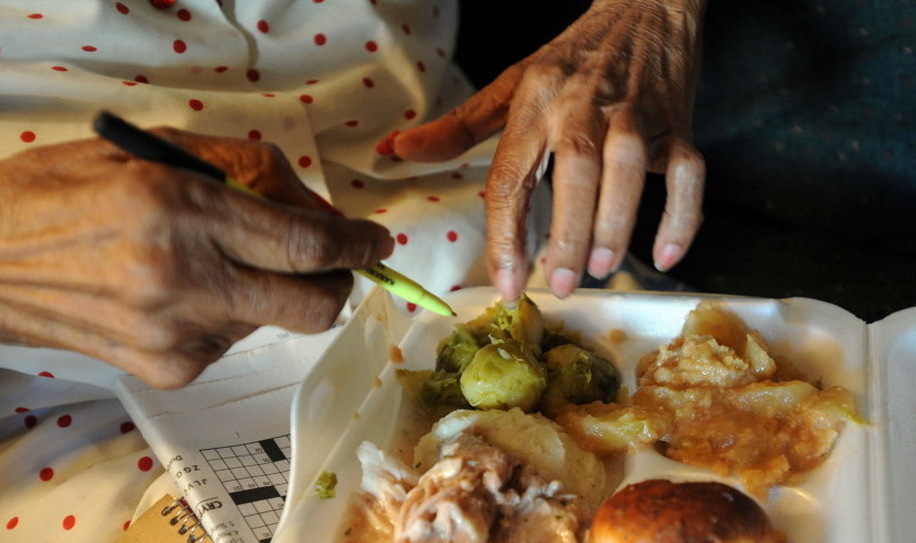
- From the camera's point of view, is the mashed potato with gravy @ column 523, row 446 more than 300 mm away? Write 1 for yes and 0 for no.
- 1
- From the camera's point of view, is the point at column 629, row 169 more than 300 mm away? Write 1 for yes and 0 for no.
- 1
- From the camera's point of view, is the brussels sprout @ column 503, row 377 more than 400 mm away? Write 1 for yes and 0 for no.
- 1
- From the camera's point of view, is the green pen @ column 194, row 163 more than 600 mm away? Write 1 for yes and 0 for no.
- 0
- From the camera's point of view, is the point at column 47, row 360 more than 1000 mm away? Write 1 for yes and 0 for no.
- 0
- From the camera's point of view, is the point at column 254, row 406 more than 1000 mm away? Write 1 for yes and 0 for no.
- 0
